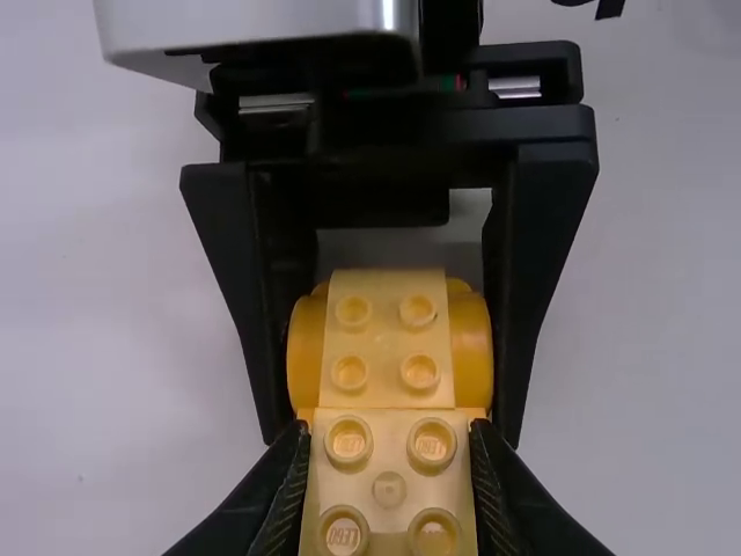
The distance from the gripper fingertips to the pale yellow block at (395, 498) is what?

0.5 inches

